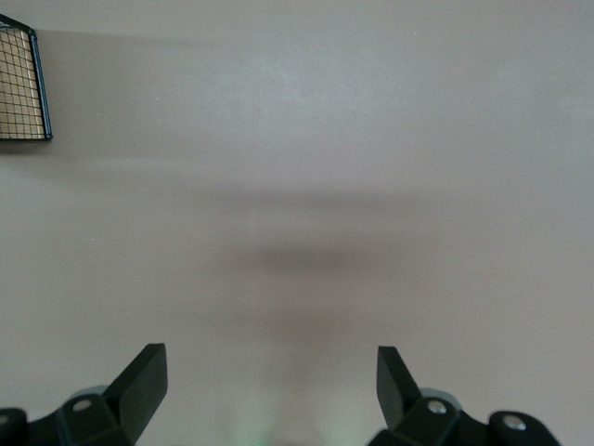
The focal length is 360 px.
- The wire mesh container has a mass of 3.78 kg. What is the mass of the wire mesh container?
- 3.78 kg
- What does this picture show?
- Two black gripper fingers reach in from the bottom over a plain, pale grey surface, with part of a dark wire mesh basket or tray at the upper left.
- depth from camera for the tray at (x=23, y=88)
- 20.1 in
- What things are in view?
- A black two-fingered gripper, a pale surface and part of a dark wire mesh container.
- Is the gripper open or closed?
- It is open.
